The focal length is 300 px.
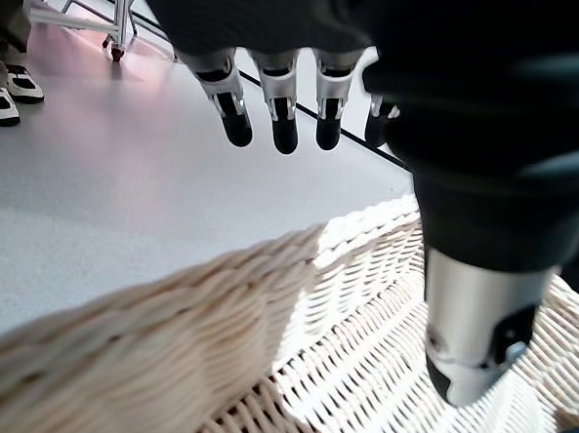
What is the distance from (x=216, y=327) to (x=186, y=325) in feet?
0.05

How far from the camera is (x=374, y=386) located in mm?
188

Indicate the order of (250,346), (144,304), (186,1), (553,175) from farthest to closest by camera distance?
1. (250,346)
2. (144,304)
3. (186,1)
4. (553,175)

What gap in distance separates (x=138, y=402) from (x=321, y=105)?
16.8 centimetres

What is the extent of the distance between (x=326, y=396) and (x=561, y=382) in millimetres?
196

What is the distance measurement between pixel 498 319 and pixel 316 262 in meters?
0.11

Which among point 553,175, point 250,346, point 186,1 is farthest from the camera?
point 250,346

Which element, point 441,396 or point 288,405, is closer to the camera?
point 441,396

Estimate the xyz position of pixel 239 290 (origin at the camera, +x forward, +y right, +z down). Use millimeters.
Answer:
(142, -23, 35)

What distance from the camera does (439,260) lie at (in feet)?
0.23

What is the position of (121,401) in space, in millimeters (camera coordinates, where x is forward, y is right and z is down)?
(112, -63, 69)

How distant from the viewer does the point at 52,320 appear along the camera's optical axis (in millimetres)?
94

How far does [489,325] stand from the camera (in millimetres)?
70

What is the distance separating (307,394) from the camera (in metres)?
0.17

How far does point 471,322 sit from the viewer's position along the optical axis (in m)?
0.07

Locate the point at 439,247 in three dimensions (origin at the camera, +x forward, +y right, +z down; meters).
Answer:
(0.068, 0.034, 0.007)

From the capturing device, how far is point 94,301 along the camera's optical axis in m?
0.10

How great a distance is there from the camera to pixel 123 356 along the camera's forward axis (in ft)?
0.35

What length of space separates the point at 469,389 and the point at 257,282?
95mm

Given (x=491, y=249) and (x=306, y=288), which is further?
(x=306, y=288)

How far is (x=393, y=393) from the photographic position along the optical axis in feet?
0.62

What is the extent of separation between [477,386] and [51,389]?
0.13 metres

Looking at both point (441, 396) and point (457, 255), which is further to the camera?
point (441, 396)
